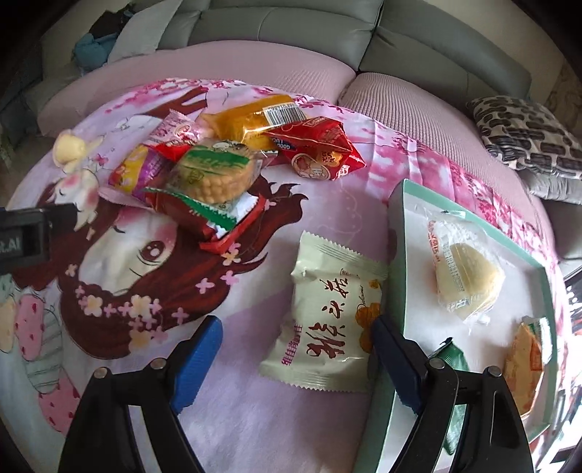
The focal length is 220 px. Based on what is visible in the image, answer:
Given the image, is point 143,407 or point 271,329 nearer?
point 143,407

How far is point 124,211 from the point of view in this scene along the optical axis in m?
0.143

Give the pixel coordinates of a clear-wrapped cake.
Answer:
[465, 276]

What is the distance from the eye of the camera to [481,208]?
0.222 meters

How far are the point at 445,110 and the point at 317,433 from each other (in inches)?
27.71

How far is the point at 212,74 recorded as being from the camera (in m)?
0.313

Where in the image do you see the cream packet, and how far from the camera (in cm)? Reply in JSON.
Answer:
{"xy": [329, 320], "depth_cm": 11.4}

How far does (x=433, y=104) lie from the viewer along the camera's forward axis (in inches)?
15.99

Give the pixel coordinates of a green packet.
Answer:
(451, 360)

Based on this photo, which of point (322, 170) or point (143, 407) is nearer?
point (143, 407)

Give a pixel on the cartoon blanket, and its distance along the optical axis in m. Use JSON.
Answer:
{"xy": [254, 418], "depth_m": 0.098}

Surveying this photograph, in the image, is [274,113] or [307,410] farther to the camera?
[274,113]

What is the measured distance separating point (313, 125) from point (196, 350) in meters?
0.165

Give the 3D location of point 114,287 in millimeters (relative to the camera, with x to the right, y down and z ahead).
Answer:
(-123, 21, 115)

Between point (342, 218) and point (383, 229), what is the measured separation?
0.036 meters

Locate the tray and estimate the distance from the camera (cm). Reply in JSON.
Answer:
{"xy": [398, 226], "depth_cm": 14.8}

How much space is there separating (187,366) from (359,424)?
0.103m

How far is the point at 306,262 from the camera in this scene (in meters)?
0.136

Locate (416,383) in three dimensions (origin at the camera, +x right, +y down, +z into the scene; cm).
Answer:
(4.2, 4.4, 6.0)

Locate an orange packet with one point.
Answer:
(524,368)

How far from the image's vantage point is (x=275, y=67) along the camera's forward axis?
36.6 cm

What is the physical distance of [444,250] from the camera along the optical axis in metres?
0.127

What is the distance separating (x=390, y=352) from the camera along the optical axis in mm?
86
